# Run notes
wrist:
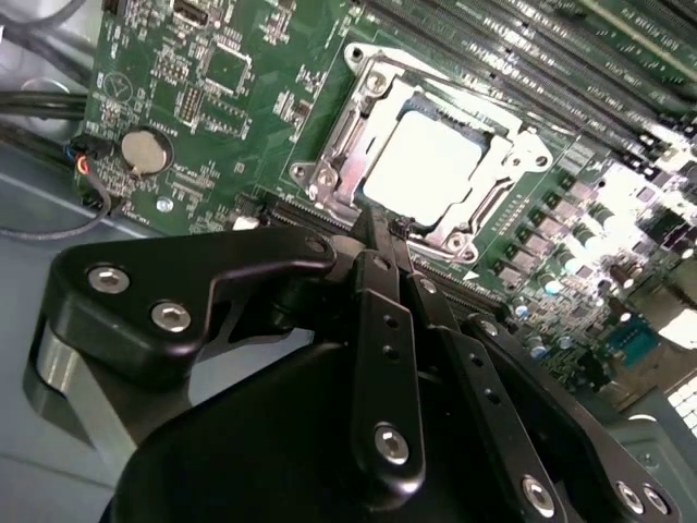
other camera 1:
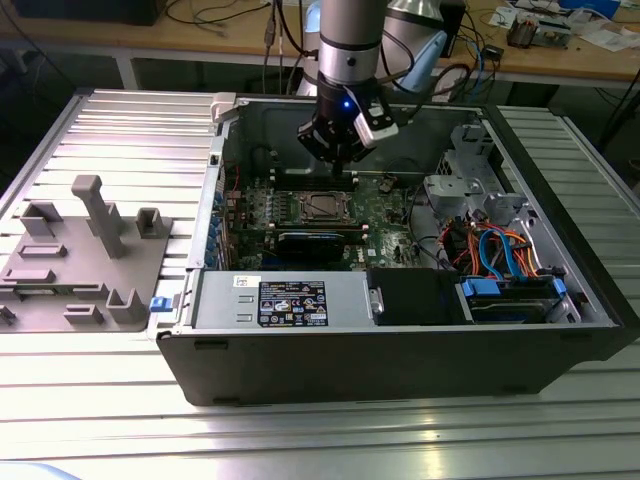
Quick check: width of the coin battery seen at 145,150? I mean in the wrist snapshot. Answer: I'd estimate 2.3 cm.
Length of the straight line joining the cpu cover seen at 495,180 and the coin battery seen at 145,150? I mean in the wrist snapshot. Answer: About 15.8 cm apart.
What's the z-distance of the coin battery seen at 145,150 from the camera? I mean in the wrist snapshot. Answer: Estimated at 19.1 cm.
